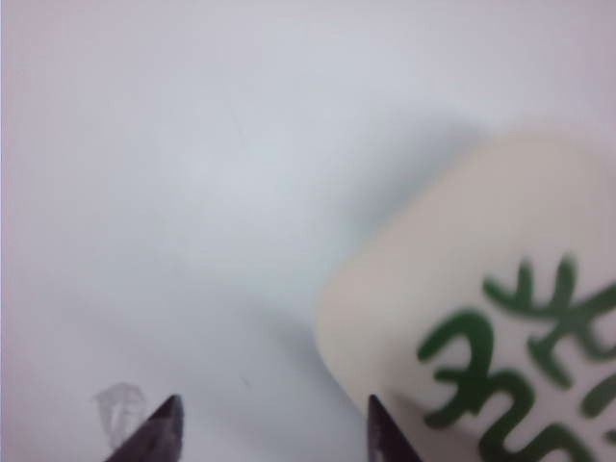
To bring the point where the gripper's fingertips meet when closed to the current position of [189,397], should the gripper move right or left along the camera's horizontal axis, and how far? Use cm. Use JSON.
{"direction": "left", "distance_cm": 4.7}

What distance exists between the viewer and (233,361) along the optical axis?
0.630 ft

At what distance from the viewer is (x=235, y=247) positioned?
190mm

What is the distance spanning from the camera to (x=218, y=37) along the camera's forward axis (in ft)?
0.613

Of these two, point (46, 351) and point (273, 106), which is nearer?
point (273, 106)

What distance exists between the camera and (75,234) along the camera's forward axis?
0.212 meters

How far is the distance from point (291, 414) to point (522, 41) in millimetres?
170

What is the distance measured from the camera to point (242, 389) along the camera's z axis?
191 millimetres

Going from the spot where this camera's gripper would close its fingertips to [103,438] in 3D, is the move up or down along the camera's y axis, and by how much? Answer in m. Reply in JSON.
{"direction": "down", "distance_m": 0.063}

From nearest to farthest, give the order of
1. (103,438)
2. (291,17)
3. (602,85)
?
(602,85) → (291,17) → (103,438)

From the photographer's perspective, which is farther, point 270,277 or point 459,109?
point 270,277

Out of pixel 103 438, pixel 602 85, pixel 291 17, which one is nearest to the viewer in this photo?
pixel 602 85

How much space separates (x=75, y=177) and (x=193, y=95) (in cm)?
7.3

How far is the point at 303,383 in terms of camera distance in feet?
0.603

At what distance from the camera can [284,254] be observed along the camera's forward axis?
18.4 cm

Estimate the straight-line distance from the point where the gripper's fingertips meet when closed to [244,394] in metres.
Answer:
0.104

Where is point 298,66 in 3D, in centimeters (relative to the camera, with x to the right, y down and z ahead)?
(-0.6, -6.6, 17.8)

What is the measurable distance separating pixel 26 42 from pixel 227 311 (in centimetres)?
16.5

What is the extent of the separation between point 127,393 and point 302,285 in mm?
102

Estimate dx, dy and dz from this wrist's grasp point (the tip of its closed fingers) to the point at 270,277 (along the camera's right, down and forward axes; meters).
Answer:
(-0.009, -0.017, 0.090)

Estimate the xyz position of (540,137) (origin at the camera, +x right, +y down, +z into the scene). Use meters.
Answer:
(0.081, -0.033, 0.156)

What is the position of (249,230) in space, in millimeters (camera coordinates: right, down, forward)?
(-27, 0, 188)

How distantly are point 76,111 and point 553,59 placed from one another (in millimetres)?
204

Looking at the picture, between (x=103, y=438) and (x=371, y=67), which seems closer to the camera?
(x=371, y=67)

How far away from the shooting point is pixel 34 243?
21.8cm

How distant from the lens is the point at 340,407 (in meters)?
0.180
